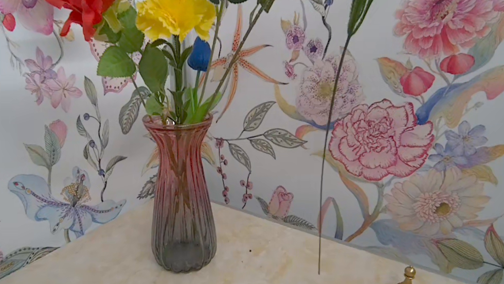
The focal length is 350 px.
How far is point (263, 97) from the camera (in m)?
0.687
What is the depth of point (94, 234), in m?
0.632
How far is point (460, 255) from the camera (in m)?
0.560
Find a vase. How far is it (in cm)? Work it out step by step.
Location: (185, 245)
Edges: (177, 125), (183, 272)
Apparent span = sqrt((183 - 177)^2 + (272 - 125)^2) = 147 px
Real span ≈ 20.5 cm
Distance from the camera = focal length * real span / apparent span = 350 * 20.5 / 147 = 48.8 cm
